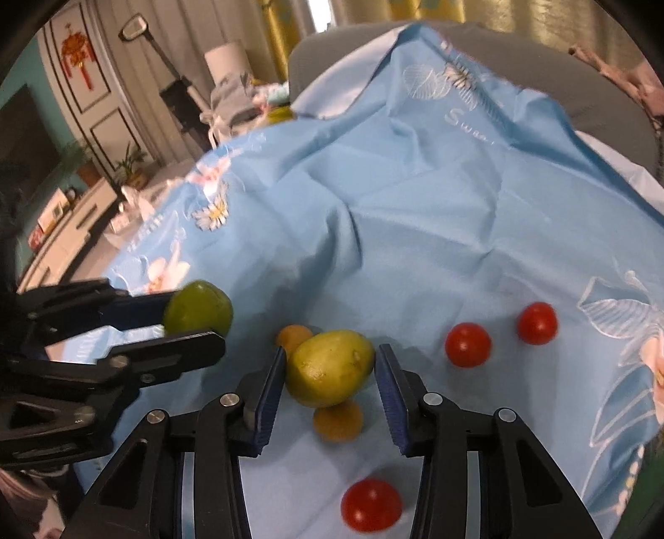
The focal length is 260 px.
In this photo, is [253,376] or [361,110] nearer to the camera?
[253,376]

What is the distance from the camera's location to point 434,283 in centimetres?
16.9

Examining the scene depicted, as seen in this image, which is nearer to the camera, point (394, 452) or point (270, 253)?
point (394, 452)

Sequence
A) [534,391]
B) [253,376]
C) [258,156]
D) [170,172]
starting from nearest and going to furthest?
1. [253,376]
2. [534,391]
3. [258,156]
4. [170,172]

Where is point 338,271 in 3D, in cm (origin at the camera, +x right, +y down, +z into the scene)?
(0.5, 0.2, 18.9)

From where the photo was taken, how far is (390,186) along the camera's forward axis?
8.61 inches

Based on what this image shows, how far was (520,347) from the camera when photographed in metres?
0.13

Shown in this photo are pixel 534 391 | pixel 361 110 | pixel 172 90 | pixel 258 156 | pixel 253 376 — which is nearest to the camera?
pixel 253 376

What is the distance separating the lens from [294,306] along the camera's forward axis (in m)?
0.17

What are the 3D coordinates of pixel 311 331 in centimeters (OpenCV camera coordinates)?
(-1.4, 4.1, 16.8)

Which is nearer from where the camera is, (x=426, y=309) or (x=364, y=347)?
(x=364, y=347)

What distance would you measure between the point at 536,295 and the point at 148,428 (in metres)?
0.21

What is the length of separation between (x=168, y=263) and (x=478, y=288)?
0.29 m

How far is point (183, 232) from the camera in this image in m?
0.26

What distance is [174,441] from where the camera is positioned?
56 millimetres

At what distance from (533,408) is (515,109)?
35.6 centimetres

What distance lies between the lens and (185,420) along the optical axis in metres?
0.06

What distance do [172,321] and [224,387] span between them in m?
0.07

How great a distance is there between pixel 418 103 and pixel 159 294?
39.6 centimetres

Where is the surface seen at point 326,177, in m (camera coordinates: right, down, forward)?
(-0.006, -0.101, 0.270)

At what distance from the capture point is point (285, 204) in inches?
9.06

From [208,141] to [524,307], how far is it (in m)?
1.34

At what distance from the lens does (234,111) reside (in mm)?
481
